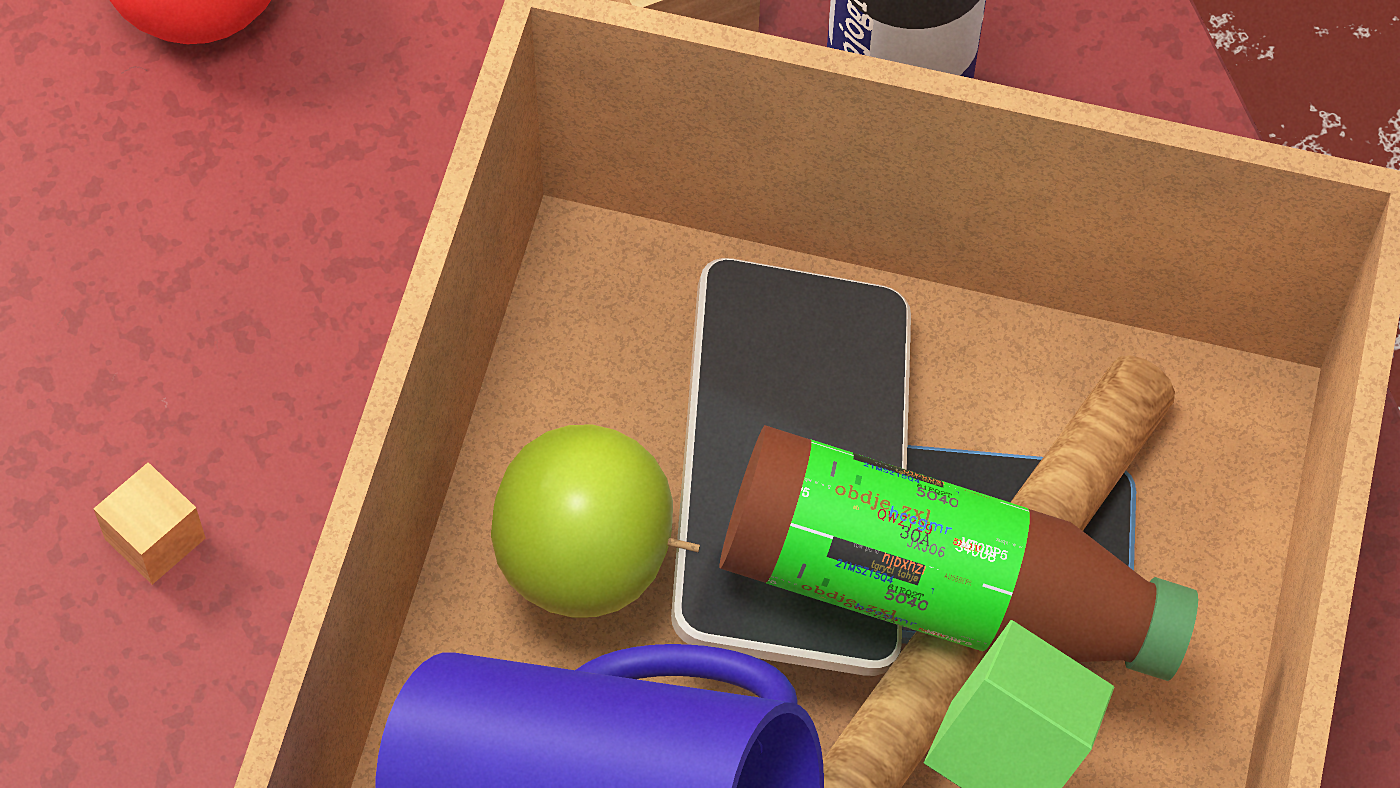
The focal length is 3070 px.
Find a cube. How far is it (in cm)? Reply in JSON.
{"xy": [1020, 717], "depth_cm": 87.5}
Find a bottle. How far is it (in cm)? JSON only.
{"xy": [944, 558], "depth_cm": 93.6}
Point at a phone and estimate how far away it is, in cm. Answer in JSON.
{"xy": [802, 385], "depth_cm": 103.2}
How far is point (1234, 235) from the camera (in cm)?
101.5
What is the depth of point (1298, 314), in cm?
104.7
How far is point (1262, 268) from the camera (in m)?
1.028
